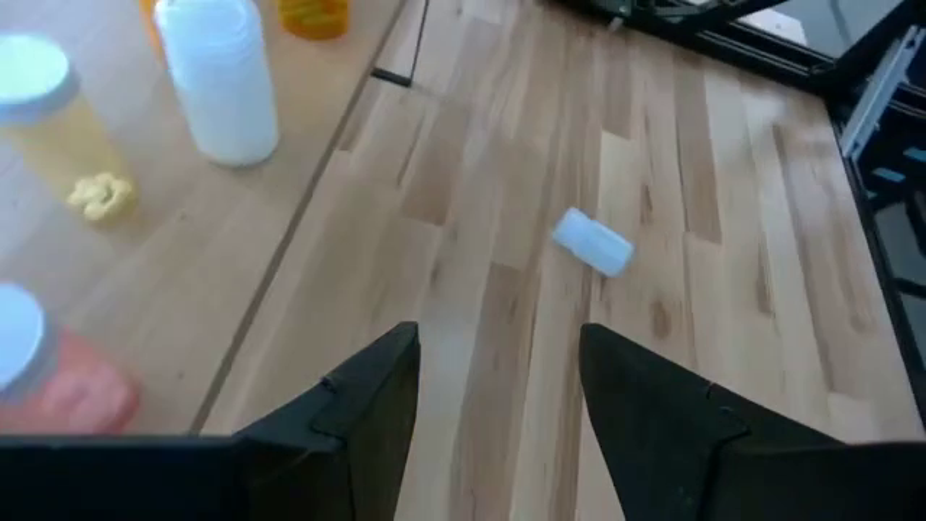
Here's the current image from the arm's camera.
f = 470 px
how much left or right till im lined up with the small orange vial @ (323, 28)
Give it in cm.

left 8.4

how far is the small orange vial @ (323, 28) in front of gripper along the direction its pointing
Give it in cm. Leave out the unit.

17.0

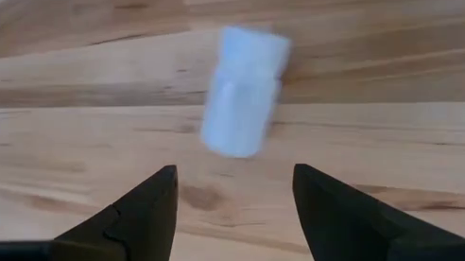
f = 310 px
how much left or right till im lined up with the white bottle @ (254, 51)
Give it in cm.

right 0.9

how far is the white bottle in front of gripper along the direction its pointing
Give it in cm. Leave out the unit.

4.8

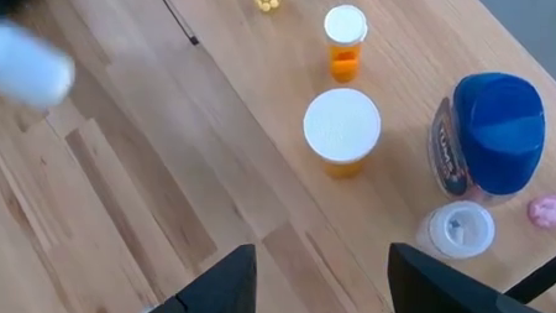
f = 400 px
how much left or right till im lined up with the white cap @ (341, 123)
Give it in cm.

right 1.9

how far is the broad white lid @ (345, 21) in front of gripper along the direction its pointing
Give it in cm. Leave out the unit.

17.6

